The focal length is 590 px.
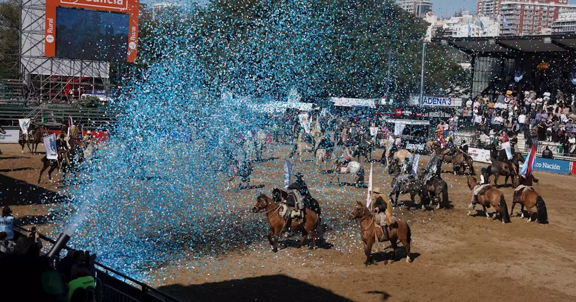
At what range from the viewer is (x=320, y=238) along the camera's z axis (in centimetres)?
1518

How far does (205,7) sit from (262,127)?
34.3 ft

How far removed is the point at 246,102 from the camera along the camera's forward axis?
1144 inches

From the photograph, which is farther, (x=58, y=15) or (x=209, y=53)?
(x=58, y=15)

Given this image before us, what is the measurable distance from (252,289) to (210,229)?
457 centimetres

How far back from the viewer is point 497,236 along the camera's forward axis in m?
17.3

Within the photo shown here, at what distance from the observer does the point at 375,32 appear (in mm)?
47125

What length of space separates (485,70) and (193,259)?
39.0m

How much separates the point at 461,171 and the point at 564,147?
728cm

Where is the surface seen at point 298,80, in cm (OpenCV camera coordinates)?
(79, -550, 4603)

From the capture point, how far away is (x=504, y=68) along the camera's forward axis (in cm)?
4609

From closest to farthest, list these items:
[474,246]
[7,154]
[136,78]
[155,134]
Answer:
1. [474,246]
2. [155,134]
3. [7,154]
4. [136,78]

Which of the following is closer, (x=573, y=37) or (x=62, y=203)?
(x=62, y=203)

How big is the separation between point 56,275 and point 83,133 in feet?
85.6

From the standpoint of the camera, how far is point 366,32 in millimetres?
45312

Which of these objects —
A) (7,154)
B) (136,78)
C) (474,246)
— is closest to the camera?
(474,246)

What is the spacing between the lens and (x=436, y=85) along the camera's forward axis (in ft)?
213

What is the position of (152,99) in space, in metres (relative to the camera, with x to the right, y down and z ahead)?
(-5.54, -2.13, 24.16)

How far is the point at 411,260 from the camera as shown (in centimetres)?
1462

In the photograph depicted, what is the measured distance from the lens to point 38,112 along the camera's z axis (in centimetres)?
3912

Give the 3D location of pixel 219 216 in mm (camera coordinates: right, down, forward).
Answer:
(-2077, 1995, 17953)

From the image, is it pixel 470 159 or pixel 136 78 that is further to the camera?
pixel 136 78

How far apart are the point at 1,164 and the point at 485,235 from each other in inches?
824
